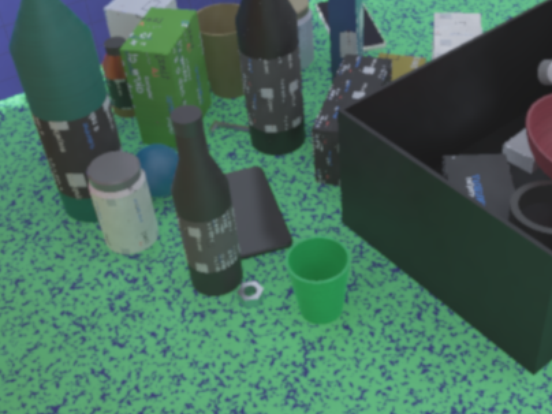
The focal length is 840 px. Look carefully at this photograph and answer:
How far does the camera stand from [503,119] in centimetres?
112.0

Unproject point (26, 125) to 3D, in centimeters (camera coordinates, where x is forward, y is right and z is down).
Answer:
(122.0, -35.2, -11.6)

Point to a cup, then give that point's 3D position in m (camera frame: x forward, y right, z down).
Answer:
[319,267], at (0.918, 0.047, 0.065)

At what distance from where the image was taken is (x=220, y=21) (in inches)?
48.01

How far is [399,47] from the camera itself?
129.7 centimetres

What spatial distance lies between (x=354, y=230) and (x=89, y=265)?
0.31m

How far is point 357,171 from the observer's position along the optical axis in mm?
932

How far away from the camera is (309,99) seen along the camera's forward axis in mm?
1214

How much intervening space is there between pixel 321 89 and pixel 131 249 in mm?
397

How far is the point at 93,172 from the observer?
94.9 cm

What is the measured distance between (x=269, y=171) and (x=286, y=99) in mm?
99

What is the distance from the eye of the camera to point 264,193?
41.71 inches

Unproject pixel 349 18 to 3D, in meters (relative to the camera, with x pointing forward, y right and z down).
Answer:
(1.121, 0.098, -0.252)

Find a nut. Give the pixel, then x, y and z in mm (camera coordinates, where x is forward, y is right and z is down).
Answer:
[250, 288], at (945, -28, 91)

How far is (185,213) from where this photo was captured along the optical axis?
87.0cm
